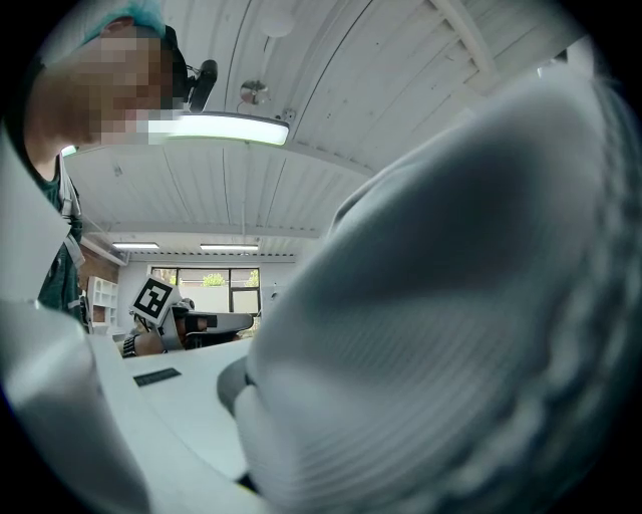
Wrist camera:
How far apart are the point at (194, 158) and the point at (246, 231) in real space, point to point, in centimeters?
165.2 centimeters

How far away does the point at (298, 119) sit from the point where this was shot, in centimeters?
115.8 centimeters

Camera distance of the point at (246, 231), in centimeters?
276.4 centimeters

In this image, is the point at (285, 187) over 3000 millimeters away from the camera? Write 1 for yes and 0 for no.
0

